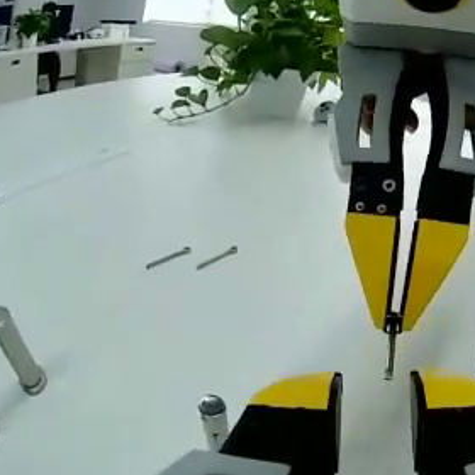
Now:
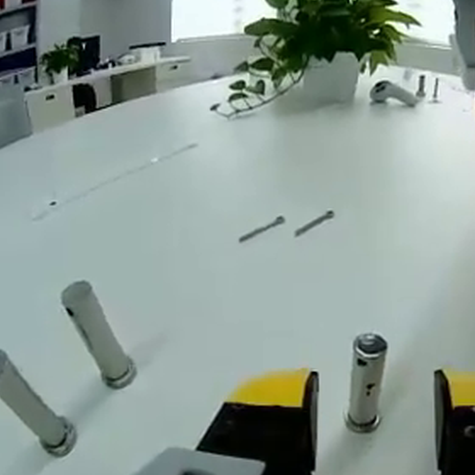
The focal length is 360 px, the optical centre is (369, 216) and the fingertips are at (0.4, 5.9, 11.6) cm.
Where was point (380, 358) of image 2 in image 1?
[221, 418]
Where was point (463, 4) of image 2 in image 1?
[352, 76]
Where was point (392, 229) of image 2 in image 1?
[292, 272]
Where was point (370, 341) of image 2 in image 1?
[213, 402]
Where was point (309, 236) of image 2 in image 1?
[211, 271]
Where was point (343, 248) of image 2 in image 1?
[242, 286]
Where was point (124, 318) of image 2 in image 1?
[39, 332]
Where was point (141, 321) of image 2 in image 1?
[56, 334]
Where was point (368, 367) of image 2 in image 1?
[209, 423]
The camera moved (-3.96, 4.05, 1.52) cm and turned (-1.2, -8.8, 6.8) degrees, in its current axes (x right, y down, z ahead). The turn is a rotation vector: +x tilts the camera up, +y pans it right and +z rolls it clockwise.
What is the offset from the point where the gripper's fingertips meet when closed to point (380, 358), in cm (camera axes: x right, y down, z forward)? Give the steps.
Same point in image 1: (221, 418)
Lens distortion: too large to triangulate
Estimated depth: about 13.6 cm
Right of the camera: about 0.4 cm
Down from the camera: about 5.7 cm
From the fingertips = (right, down, depth) - fingertips = (0.4, 5.7, 13.6) - (0.4, 5.9, 11.6) = (0.0, -0.2, 2.0) cm
Is that point where the fingertips would close? no
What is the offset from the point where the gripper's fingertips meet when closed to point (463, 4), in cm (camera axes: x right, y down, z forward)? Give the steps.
Same point in image 1: (352, 76)
Lens distortion: too large to triangulate
Estimated depth: about 16.8 cm
Right of the camera: about 5.2 cm
Down from the camera: about -11.7 cm
From the fingertips = (right, down, depth) - fingertips = (5.2, -11.7, 16.8) - (0.4, 5.9, 11.6) = (4.8, -17.6, 5.2) cm
Is that point where the fingertips would close? no
